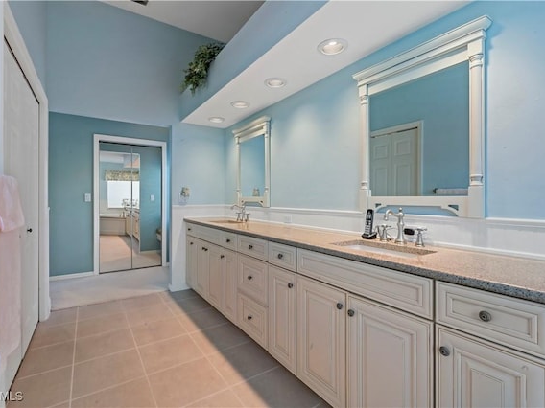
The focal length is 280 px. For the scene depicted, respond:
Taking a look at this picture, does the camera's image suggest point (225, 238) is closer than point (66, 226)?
Yes

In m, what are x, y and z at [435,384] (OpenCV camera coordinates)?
(0.60, 0.67, 1.06)

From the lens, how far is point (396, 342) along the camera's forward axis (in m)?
1.18

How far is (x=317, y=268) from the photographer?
1563 mm

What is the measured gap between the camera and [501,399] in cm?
91

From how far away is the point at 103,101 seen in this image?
3.13 metres

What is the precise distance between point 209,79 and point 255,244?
1.71m

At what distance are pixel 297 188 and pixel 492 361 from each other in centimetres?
180

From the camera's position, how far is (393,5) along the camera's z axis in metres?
1.42

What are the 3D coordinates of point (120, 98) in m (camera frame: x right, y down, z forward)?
(-1.78, -1.23, 3.23)

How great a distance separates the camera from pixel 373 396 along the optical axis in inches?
50.1

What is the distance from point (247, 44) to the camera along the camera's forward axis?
6.75ft

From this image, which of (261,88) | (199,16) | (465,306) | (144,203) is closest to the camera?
(465,306)

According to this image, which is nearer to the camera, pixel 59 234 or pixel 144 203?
pixel 59 234

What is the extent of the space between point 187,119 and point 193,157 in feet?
1.54

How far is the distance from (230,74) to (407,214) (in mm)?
1712

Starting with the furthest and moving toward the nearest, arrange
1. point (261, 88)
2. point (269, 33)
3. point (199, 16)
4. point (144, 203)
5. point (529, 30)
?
point (144, 203) → point (199, 16) → point (261, 88) → point (269, 33) → point (529, 30)

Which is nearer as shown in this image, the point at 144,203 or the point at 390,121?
the point at 390,121

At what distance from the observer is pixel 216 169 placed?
3.72 m

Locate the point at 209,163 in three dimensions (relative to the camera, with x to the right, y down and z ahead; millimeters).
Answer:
(-828, -534, 3665)

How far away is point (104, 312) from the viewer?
2.79m

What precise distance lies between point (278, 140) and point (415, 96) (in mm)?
1332

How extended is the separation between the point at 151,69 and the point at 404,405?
3.94m
